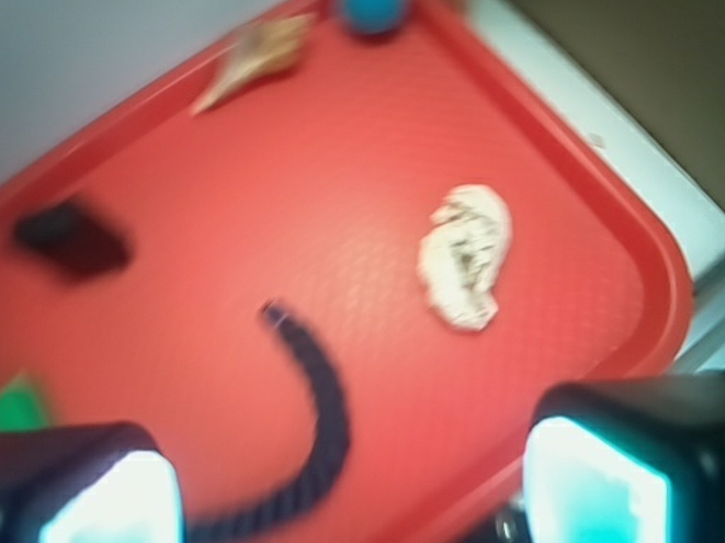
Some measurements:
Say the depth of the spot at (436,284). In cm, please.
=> 23.9
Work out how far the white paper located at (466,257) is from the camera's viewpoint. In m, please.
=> 0.239
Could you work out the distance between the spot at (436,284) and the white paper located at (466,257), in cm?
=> 2.1
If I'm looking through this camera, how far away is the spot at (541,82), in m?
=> 0.285
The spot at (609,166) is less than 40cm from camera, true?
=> Yes.
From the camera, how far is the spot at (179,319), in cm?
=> 25.1
